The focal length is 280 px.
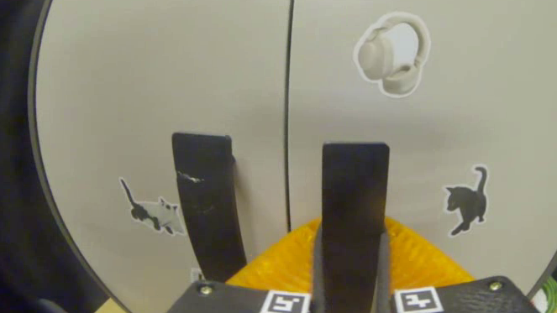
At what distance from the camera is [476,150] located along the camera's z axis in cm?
12.2

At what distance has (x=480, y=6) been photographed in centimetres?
9.7

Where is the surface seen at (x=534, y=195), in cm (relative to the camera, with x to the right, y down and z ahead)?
(16.9, 4.3, 12.2)

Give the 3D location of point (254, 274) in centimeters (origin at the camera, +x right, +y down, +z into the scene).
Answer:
(-1.2, 5.3, 9.7)

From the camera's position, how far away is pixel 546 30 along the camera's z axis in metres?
0.088

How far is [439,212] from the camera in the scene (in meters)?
0.136

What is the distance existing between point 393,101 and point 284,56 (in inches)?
2.44

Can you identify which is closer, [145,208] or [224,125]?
[224,125]

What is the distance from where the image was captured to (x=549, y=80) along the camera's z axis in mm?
98

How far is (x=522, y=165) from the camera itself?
0.118 metres

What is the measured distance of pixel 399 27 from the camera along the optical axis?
0.112 m

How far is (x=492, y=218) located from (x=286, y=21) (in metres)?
0.188

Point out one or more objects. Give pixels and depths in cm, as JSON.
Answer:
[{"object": "shoe cabinet", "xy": [312, 9], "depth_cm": 11.8}]

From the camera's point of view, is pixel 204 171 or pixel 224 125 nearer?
pixel 204 171

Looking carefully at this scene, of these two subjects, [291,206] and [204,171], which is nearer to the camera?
[204,171]

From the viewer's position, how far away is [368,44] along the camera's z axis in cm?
11.8

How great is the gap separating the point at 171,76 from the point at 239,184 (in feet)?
0.258

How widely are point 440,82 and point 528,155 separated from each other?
8.5 centimetres
